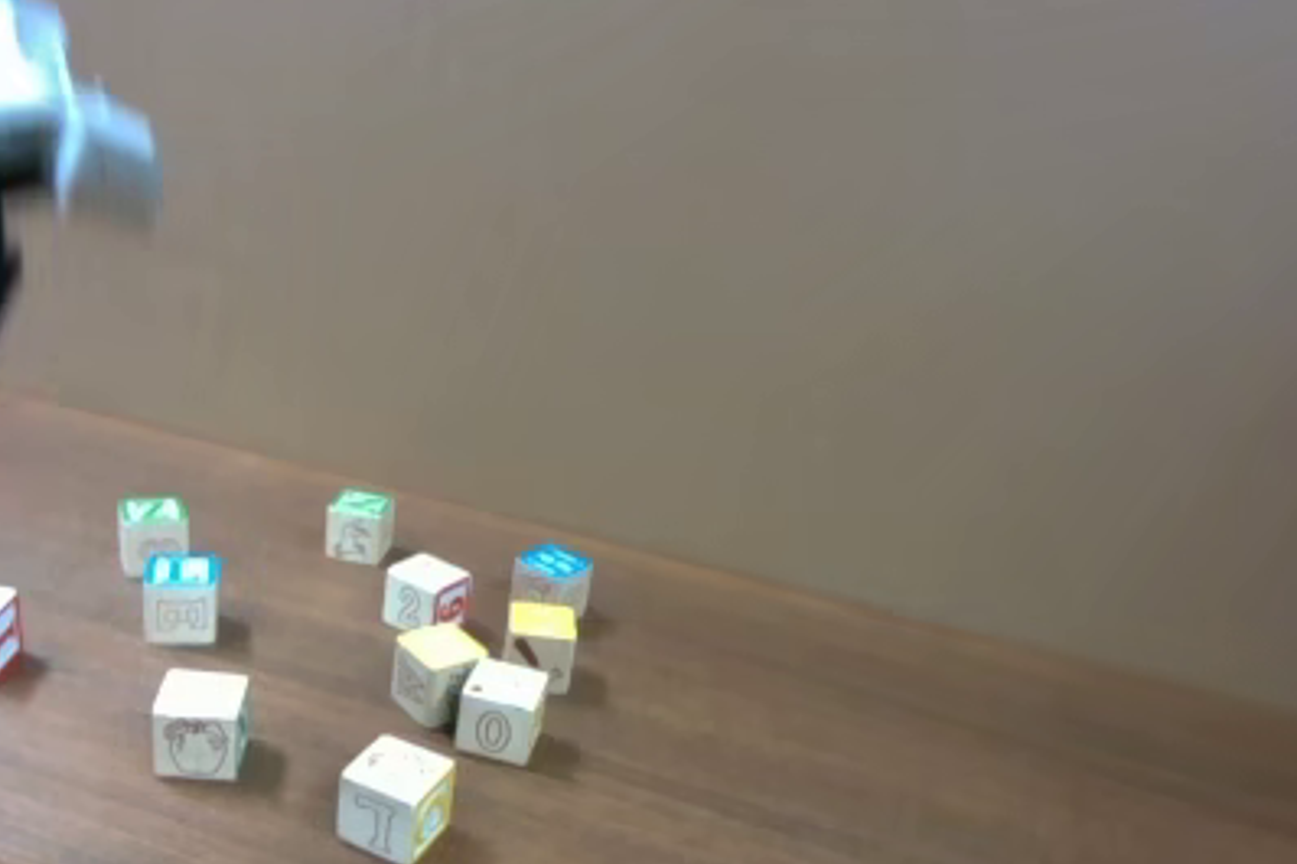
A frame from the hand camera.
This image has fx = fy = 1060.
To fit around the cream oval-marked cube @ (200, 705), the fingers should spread 1.3 inches.
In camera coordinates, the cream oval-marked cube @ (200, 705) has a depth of 15.1 inches.
